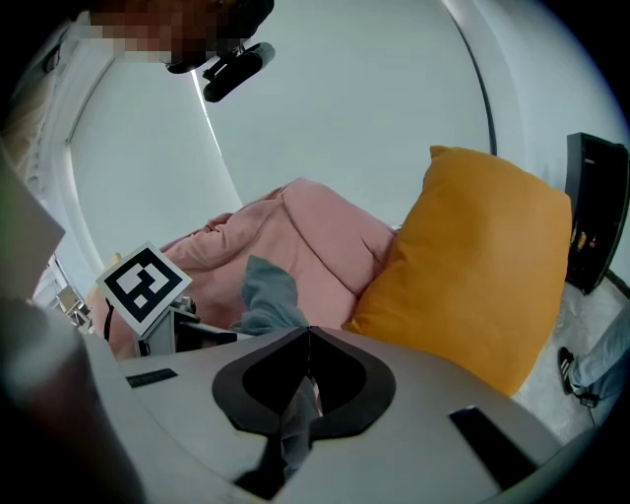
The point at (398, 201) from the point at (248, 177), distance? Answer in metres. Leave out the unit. 0.746
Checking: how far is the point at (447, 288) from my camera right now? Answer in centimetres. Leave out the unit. 17.6
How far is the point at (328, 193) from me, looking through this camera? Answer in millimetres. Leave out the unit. 404
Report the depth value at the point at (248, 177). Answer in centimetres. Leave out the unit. 60.4
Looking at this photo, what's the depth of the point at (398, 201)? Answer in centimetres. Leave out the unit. 69.5
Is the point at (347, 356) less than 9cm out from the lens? Yes
